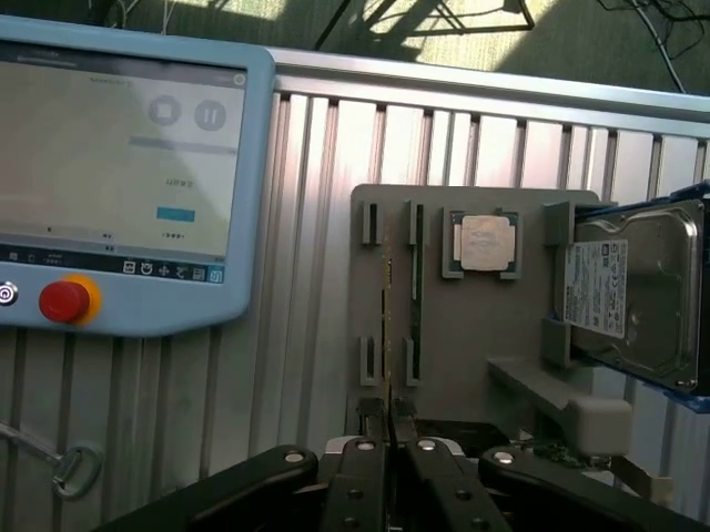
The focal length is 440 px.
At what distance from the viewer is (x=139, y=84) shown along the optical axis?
0.33m

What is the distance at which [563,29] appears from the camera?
118.0cm

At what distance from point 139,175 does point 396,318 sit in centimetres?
22.6

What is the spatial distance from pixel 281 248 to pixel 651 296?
0.26m

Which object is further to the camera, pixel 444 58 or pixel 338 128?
pixel 444 58

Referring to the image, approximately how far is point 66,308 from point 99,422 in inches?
4.71

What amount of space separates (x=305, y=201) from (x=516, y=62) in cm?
107.6

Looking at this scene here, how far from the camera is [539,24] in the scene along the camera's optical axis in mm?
1176

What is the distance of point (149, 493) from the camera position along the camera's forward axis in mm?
359

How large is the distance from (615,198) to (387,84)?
0.22 m

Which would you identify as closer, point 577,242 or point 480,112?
point 577,242

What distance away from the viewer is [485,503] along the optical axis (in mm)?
79

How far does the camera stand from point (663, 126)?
0.37 meters

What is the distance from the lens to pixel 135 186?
0.32m

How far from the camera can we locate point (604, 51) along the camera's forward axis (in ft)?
3.89

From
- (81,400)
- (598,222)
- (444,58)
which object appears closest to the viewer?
(598,222)

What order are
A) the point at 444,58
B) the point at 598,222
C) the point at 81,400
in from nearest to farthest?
the point at 598,222
the point at 81,400
the point at 444,58

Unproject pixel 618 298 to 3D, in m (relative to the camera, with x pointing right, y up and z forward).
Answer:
(0.168, -0.017, 0.276)

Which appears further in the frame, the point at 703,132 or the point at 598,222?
the point at 703,132

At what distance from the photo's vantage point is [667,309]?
236 millimetres

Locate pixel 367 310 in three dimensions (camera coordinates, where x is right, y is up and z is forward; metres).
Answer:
(0.011, -0.032, 0.357)

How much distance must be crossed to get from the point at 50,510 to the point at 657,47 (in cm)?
159.9

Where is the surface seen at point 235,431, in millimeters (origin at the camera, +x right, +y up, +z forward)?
(-98, -133, 360)
